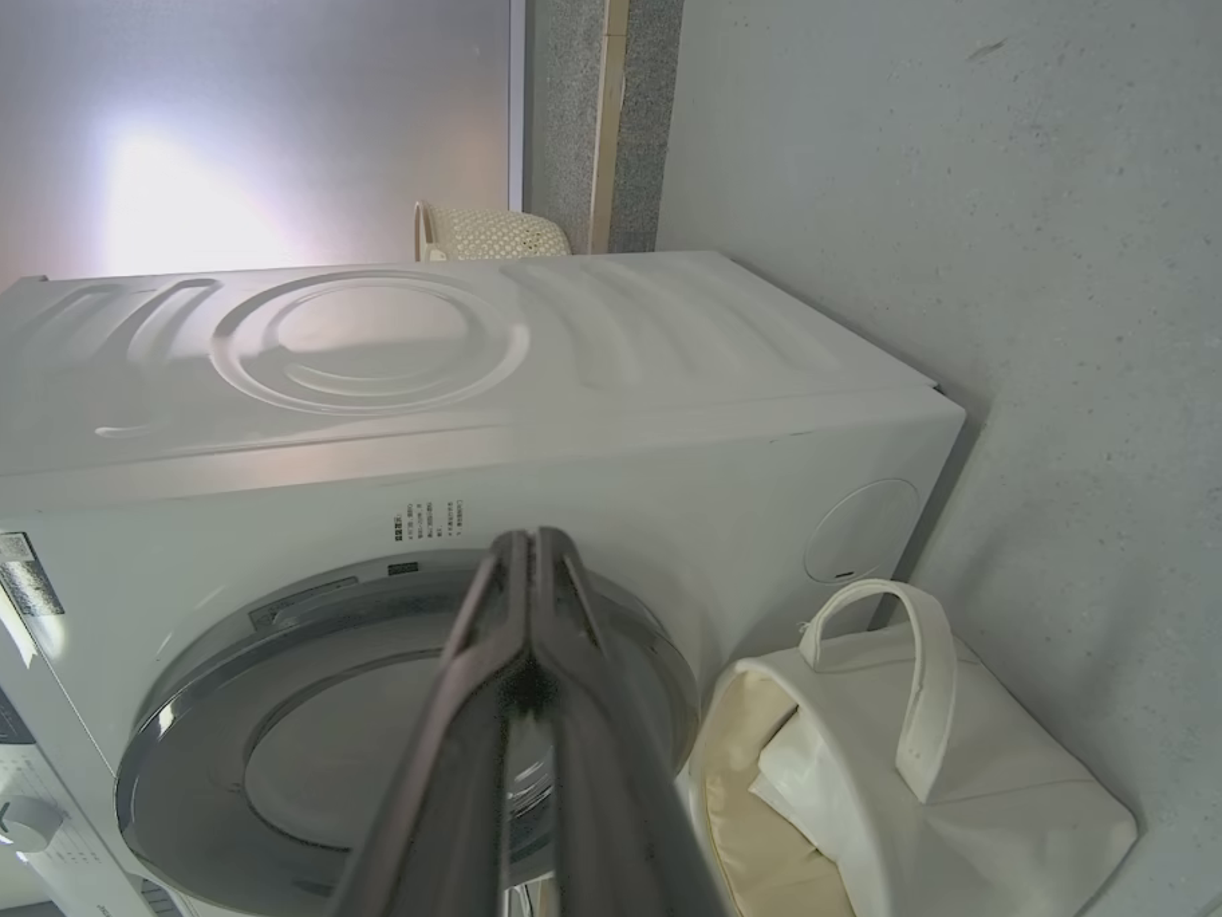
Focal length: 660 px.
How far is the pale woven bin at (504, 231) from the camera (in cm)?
95.4
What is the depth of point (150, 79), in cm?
97.7
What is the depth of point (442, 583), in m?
0.431
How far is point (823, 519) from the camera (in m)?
0.499
